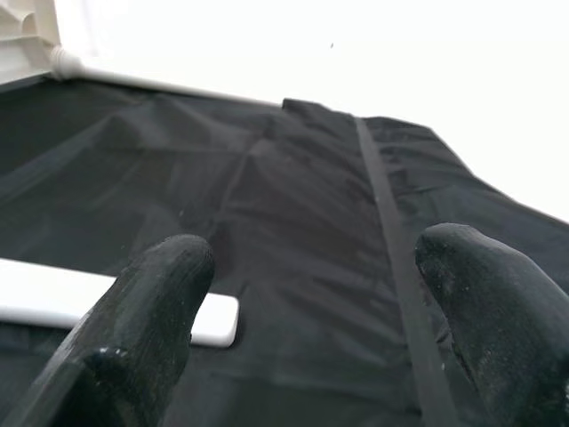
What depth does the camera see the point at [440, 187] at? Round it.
36 cm
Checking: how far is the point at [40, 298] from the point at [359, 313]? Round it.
16 cm
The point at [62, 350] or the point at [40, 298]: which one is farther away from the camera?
the point at [40, 298]
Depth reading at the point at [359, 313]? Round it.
21 cm
